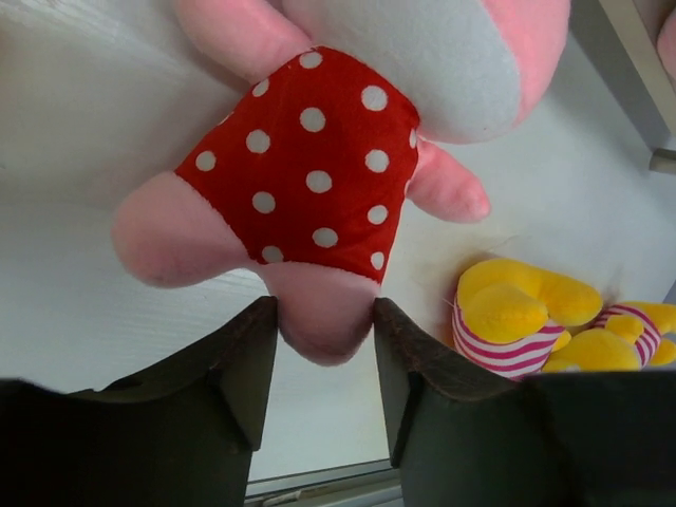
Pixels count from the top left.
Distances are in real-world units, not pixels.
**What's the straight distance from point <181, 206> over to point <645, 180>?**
The segment joining point <181, 206> and point <645, 180> has a length of 504 millimetres.

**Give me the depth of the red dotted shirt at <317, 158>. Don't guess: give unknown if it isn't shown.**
Looking through the camera, the red dotted shirt at <317, 158> is about 133 millimetres away.

